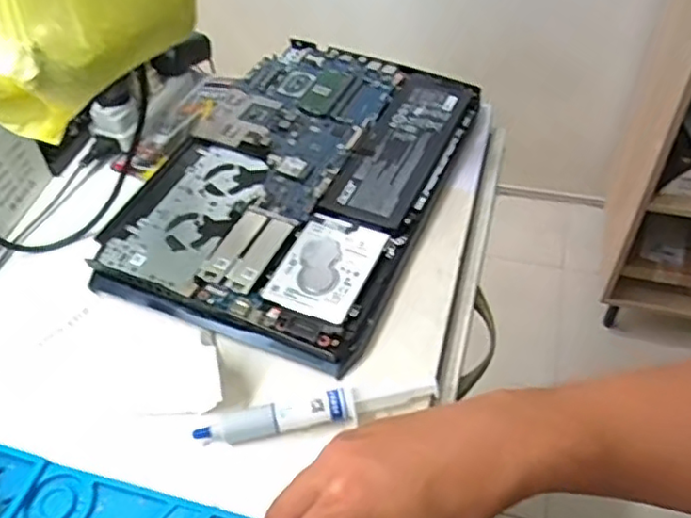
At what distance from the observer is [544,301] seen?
1506mm

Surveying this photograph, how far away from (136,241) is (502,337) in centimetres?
116.4

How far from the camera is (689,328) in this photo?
1.27m

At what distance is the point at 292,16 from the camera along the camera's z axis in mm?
1860

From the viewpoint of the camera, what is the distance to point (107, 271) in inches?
21.01

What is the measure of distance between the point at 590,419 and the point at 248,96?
0.48 m

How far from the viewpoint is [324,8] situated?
1845 millimetres

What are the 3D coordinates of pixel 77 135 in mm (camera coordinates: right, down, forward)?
(-291, -135, 695)

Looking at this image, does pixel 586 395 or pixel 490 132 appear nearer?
pixel 586 395

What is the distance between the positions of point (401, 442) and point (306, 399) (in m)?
0.13

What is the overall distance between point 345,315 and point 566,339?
3.873 feet

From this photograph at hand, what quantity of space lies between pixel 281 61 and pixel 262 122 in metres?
0.12

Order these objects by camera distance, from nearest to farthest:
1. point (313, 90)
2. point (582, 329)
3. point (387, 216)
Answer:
point (387, 216) < point (313, 90) < point (582, 329)

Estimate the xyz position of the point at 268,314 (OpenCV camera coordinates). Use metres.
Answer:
(-0.059, 0.042, 0.490)

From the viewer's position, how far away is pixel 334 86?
0.69 metres

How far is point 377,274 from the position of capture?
1.700 ft

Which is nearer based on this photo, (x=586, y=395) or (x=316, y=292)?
(x=586, y=395)

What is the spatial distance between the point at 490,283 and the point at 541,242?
0.16 meters

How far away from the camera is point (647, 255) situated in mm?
1228

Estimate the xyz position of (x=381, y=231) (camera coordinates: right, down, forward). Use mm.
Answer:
(31, -23, 541)

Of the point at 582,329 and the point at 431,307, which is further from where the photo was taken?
the point at 582,329

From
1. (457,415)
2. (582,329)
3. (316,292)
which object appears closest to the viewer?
(457,415)

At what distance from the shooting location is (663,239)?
3.975ft
